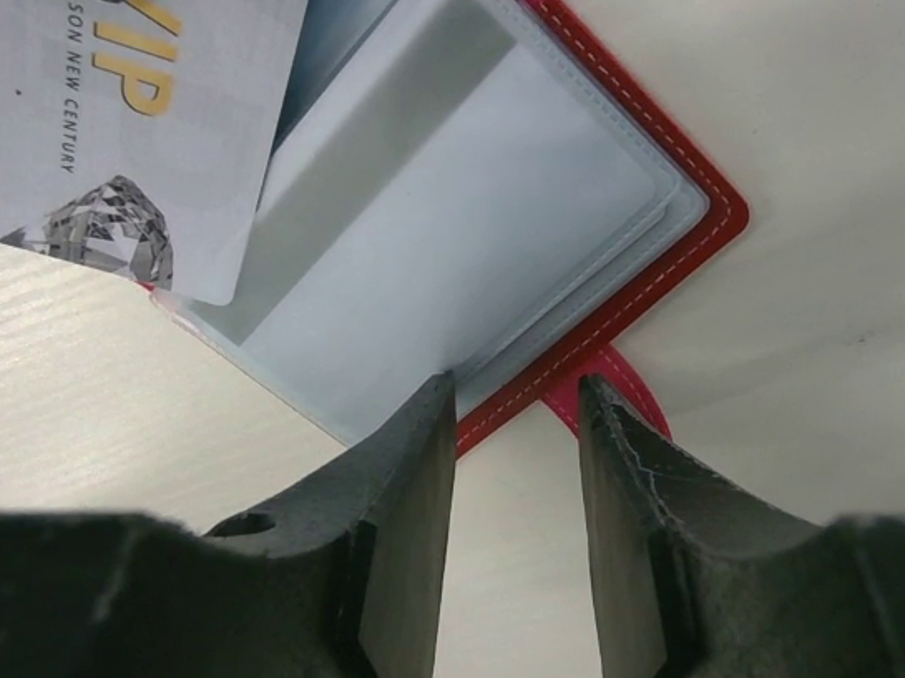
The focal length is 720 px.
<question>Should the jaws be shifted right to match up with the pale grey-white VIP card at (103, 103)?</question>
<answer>no</answer>
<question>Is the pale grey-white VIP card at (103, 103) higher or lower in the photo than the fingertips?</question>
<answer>The pale grey-white VIP card at (103, 103) is higher in the photo.</answer>
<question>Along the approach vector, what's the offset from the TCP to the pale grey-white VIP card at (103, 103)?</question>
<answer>2.8 cm or so.</answer>
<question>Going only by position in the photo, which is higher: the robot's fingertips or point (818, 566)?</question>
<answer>In the photo, the robot's fingertips appear higher than point (818, 566).</answer>
